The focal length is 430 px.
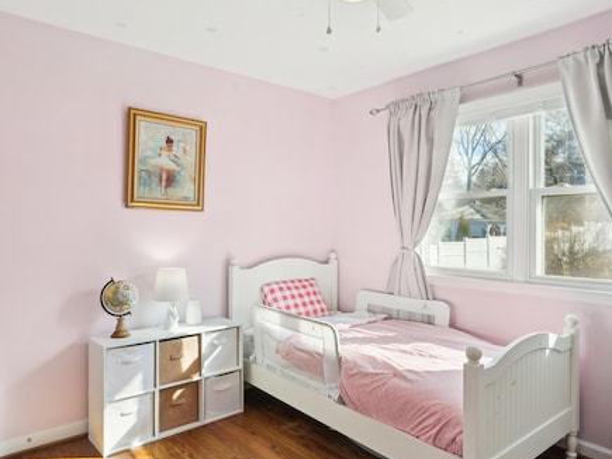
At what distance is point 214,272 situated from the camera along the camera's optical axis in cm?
317

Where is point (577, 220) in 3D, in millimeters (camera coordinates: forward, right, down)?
(2431, 1562, -52)

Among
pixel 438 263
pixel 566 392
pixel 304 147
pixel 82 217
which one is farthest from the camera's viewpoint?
pixel 304 147

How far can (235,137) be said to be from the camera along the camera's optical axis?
3277mm

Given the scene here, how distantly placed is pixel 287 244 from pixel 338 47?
158cm

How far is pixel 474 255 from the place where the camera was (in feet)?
9.59

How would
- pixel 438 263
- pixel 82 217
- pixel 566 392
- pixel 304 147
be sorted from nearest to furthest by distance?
1. pixel 566 392
2. pixel 82 217
3. pixel 438 263
4. pixel 304 147

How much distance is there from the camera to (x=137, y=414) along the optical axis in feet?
8.24

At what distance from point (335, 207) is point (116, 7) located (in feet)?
7.47

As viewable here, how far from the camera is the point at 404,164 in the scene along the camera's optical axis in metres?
3.17

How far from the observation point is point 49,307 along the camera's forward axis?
98.9 inches

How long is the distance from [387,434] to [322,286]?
179 centimetres

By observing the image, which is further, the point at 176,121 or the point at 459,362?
the point at 176,121

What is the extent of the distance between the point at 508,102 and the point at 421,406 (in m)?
1.90

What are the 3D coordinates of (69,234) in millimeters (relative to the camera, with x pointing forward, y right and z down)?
(2571, -1397, 29)

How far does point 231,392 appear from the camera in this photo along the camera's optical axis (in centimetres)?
291

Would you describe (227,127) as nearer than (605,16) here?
No

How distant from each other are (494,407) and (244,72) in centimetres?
273

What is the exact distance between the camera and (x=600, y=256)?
2340 millimetres

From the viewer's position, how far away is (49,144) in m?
2.51

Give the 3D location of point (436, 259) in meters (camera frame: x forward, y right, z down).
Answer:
(3.16, 0.97, 0.22)

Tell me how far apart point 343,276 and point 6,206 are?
2504mm

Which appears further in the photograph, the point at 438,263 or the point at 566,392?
the point at 438,263
